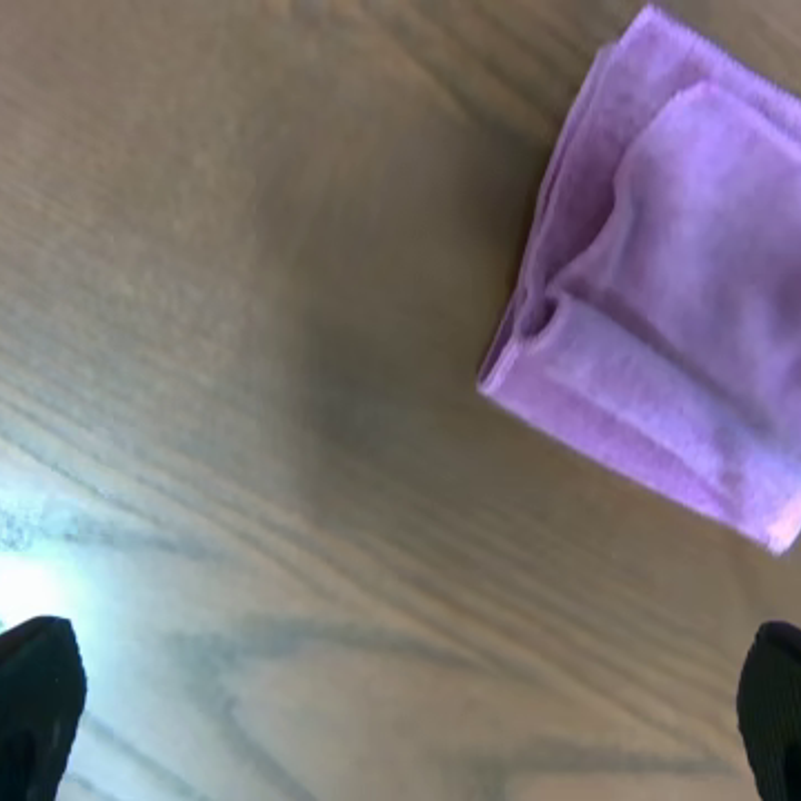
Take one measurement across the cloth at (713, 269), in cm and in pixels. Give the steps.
Physical span ≈ 16.1 cm
Edge pixels: (612, 469), (799, 100)
Span in the image = √((799 − 612)² + (469 − 100)²) = 414 px
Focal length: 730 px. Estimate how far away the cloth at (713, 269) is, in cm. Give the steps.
Depth = focal length × physical span / span in the image = 730 × 16.1 / 414 = 28.4 cm
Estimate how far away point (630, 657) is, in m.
0.279
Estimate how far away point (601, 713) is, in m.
0.275
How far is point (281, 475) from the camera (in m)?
0.250
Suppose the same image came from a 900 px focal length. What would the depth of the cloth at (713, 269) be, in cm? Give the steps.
Depth = focal length × physical span / span in the image = 900 × 16.1 / 414 = 35.0 cm
